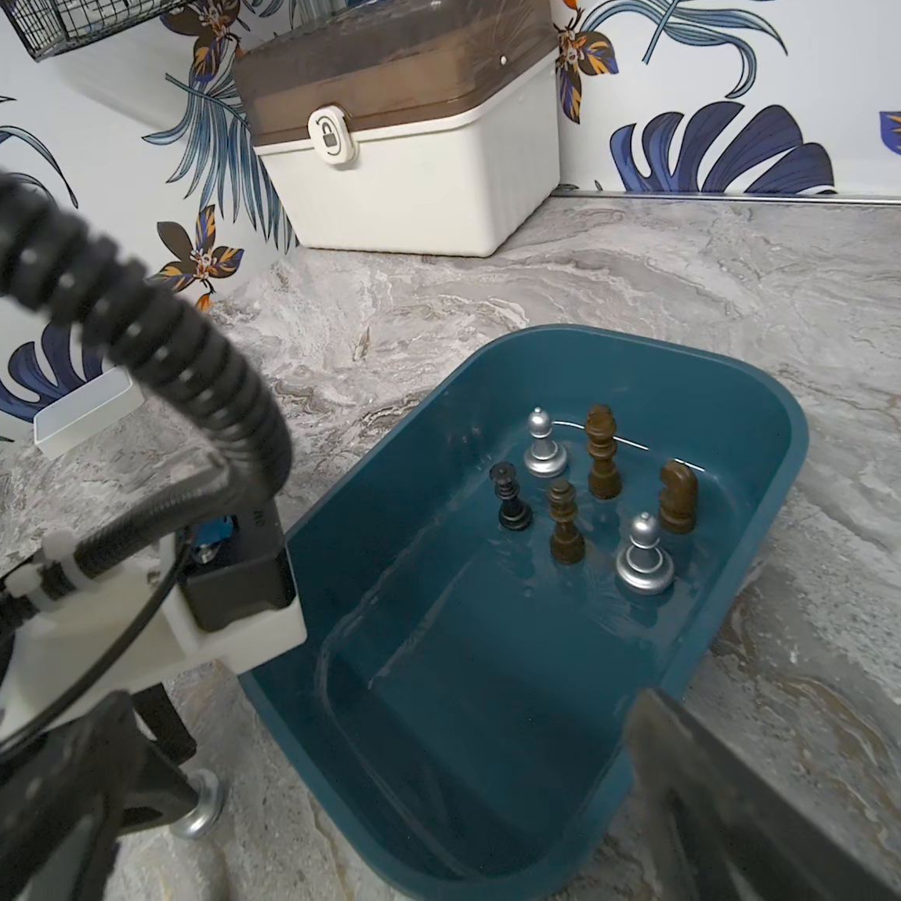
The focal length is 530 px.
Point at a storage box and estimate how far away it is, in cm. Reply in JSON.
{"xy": [403, 99], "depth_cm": 47.9}
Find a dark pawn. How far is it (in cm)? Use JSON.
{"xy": [513, 511], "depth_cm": 29.0}
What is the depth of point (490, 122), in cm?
47.3
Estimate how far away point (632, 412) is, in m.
0.30
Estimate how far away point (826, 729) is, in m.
0.19
